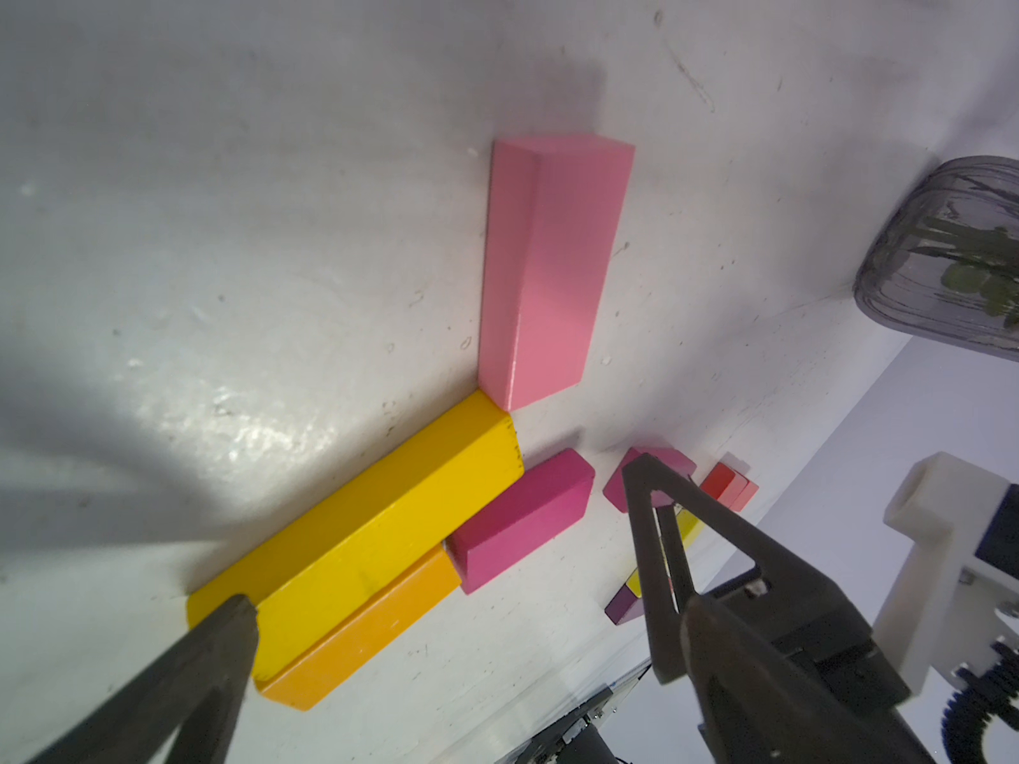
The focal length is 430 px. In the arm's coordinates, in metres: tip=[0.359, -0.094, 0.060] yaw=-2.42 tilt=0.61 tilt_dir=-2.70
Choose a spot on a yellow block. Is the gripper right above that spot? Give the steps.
Yellow block: at (313, 574)
Where the gripper would land: (414, 522)
Error right in the picture ≈ -0.027 m
Error up in the picture ≈ 0.001 m
Picture right, in the arm's axes = (cos(yaw), sin(yaw)) = (cos(-2.42), sin(-2.42)) = (-0.751, -0.661)
Picture up, in the arm's axes = (-sin(yaw), cos(yaw)) = (0.661, -0.751)
Move = error right × picture right + error up × picture up = -0.027 × (-0.751, -0.661) + 0.001 × (0.661, -0.751) = (0.021, 0.017) m
New position = tip + move = (0.359, -0.094) + (0.021, 0.017) = (0.380, -0.077) m
Length of the move = √(0.021² + 0.017²) = 0.027 m
Lined up (within 0.02 m)? 0.027 ≥ 0.02, so no
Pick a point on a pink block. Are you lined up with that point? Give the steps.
Pink block: at (558, 181)
Where the gripper would land: (414, 522)
Error right in the picture ≈ 0.037 m
Error up in the picture ≈ 0.077 m
Picture right, in the arm's axes = (cos(yaw), sin(yaw)) = (cos(-2.42), sin(-2.42)) = (-0.751, -0.661)
Picture up, in the arm's axes = (-sin(yaw), cos(yaw)) = (0.661, -0.751)
Move = error right × picture right + error up × picture up = 0.037 × (-0.751, -0.661) + 0.077 × (0.661, -0.751) = (0.023, -0.082) m
New position = tip + move = (0.359, -0.094) + (0.023, -0.082) = (0.382, -0.176) m
Length of the move = √(0.023² + (-0.082)²) = 0.085 m
Lined up (within 0.02 m)? 0.085 ≥ 0.02, so no
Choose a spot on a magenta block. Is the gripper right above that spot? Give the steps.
Magenta block: at (614, 491)
Where the gripper would land: (414, 522)
Error right in the picture ≈ 0.108 m
Error up in the picture ≈ -0.070 m, ignoring height (the point only appears above the landing spot because of the viewpoint)
Picture right, in the arm's axes = (cos(yaw), sin(yaw)) = (cos(-2.42), sin(-2.42)) = (-0.751, -0.661)
Picture up, in the arm's axes = (-sin(yaw), cos(yaw)) = (0.661, -0.751)
Move = error right × picture right + error up × picture up = 0.108 × (-0.751, -0.661) + (-0.070) × (0.661, -0.751) = (-0.127, -0.019) m
New position = tip + move = (0.359, -0.094) + (-0.127, -0.019) = (0.232, -0.113) m
Length of the move = √((-0.127)² + (-0.019)²) = 0.128 m
Lined up (within 0.02 m)? 0.128 ≥ 0.02, so no
